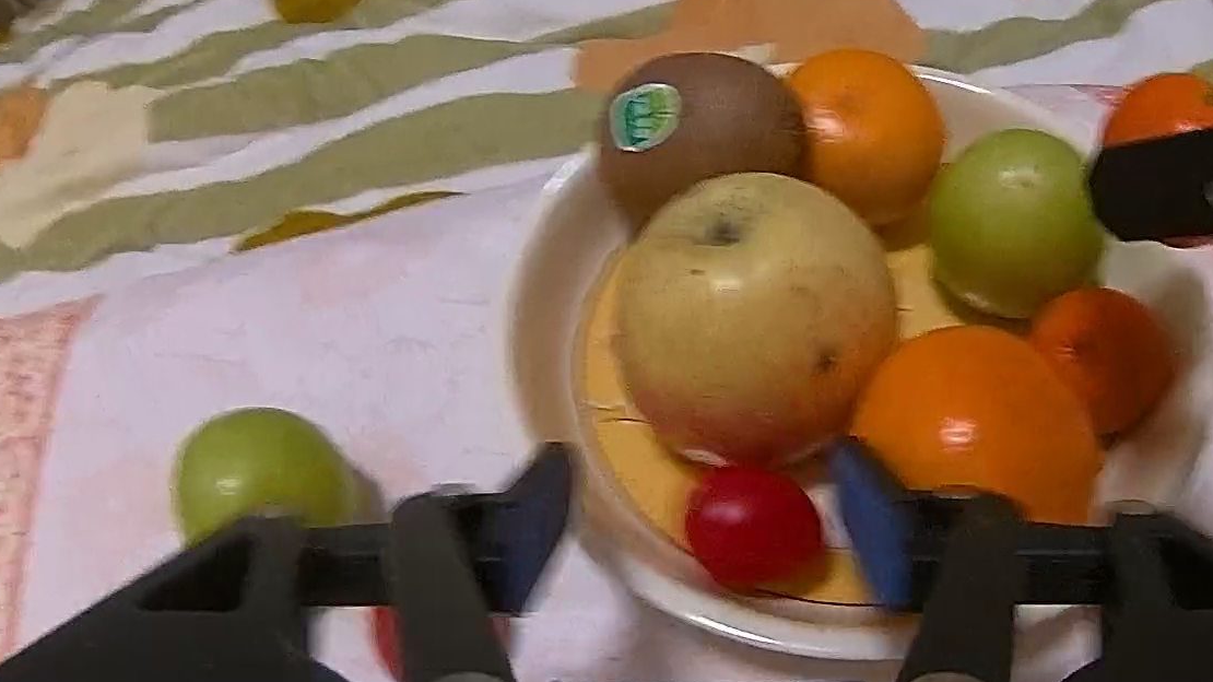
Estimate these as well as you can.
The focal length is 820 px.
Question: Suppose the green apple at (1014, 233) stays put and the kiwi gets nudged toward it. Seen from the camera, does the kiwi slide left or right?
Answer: right

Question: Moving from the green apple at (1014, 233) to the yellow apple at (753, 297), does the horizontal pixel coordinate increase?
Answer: no

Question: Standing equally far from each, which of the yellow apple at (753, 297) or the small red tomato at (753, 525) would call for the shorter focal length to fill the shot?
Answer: the yellow apple

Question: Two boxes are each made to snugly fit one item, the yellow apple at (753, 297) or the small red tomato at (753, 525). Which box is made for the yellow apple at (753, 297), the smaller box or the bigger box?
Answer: the bigger box

